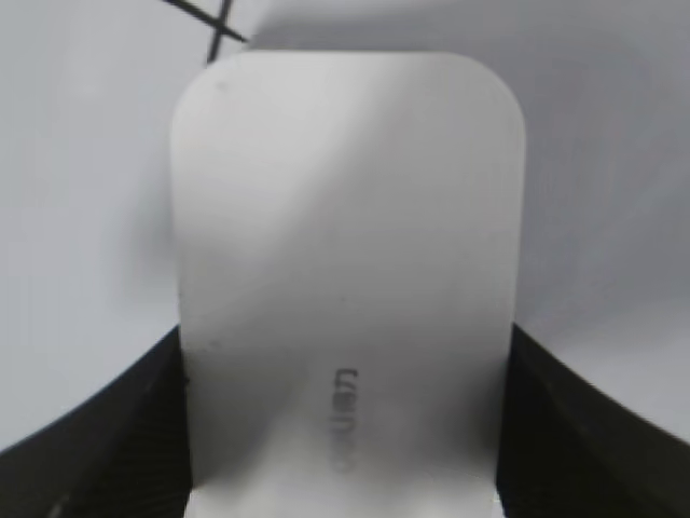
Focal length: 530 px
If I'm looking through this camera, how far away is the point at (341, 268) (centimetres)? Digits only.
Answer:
9.1
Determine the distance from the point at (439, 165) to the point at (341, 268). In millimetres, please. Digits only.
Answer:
24
